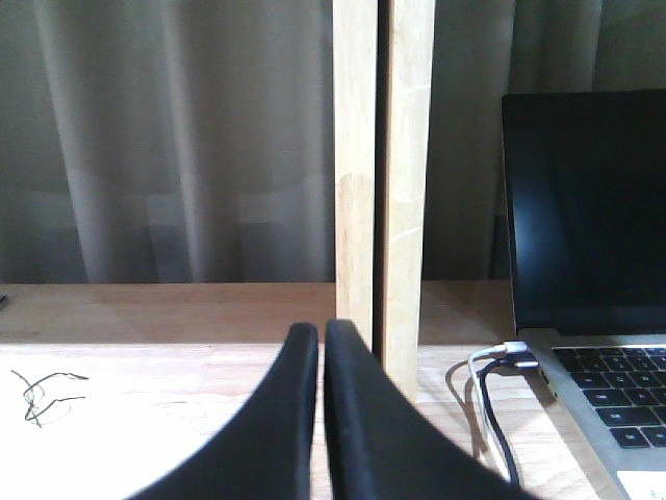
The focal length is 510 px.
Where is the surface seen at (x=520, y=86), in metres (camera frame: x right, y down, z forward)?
(0.223, -0.158, 0.578)

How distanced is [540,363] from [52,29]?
57.7 centimetres

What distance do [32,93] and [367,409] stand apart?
2.067 feet

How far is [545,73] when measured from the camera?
57.2cm

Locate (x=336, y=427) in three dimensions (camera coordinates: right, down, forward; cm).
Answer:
(0.2, 3.1, 8.0)

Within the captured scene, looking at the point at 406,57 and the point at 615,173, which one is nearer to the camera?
the point at 406,57

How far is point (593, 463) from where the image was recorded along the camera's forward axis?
0.324 meters

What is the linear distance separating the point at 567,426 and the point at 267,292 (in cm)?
31.5

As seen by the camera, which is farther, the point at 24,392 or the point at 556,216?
the point at 556,216

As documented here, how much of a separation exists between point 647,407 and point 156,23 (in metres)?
0.567

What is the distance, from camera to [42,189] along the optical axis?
24.41 inches

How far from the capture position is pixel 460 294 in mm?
548

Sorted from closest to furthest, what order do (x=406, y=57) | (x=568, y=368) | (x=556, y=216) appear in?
(x=406, y=57)
(x=568, y=368)
(x=556, y=216)

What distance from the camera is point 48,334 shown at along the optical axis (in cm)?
49.3

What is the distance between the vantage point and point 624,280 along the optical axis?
1.489 feet

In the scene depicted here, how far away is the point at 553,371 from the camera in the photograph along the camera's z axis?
0.395m

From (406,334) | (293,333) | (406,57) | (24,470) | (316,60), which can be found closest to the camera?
(293,333)

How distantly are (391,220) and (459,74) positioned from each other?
381mm

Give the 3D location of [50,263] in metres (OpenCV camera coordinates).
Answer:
(-0.334, 0.043, 0.643)

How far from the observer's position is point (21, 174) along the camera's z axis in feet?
2.021

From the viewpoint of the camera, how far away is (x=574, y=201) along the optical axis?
0.463m

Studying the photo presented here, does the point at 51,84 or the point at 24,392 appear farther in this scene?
the point at 51,84

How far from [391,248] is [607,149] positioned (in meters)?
0.325
